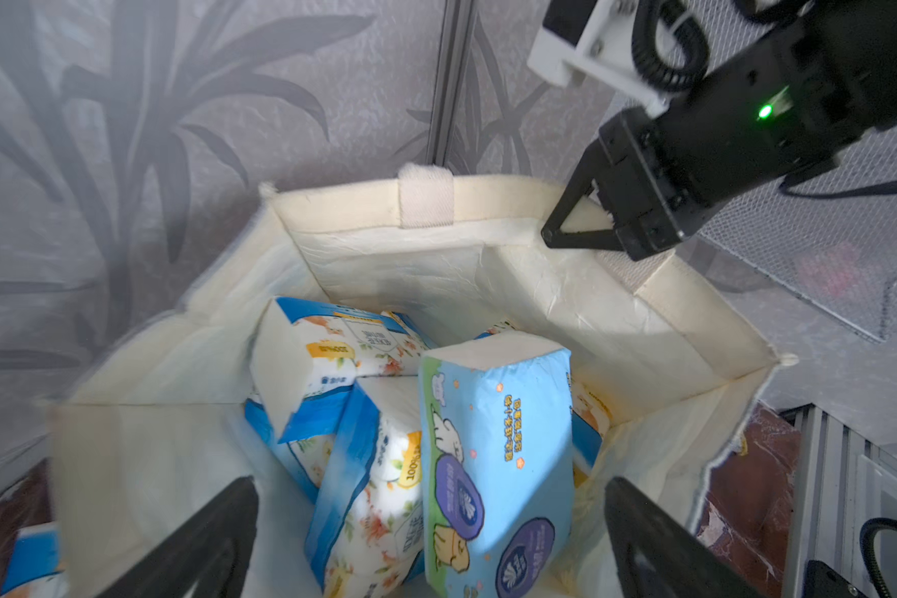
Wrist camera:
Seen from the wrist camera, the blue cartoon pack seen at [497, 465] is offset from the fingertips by 33 millimeters right.
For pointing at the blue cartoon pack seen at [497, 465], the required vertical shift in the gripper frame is down.
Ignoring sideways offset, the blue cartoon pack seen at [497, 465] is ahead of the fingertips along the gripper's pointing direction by 61 millimeters.
